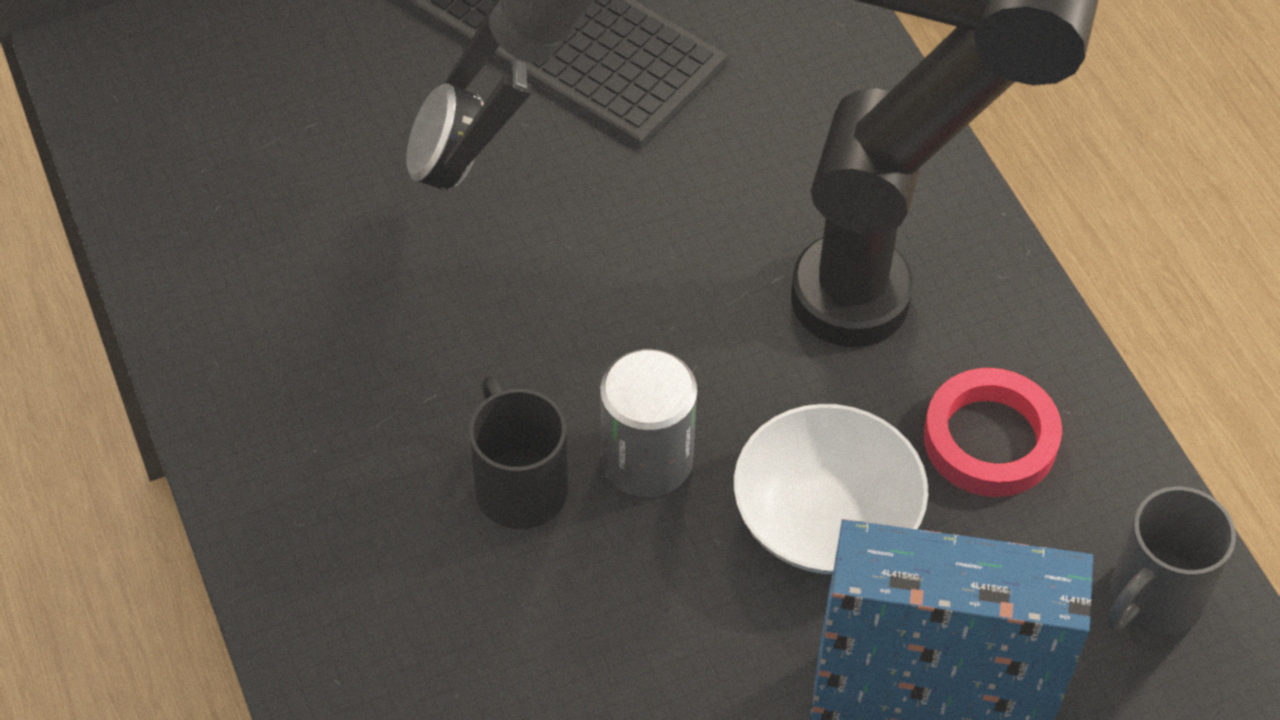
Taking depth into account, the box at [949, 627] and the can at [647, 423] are 1 ft apart.
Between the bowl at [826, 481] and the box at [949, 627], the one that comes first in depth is the box.
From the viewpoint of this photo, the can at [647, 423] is 5 ft away.
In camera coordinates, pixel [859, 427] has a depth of 6 ft.
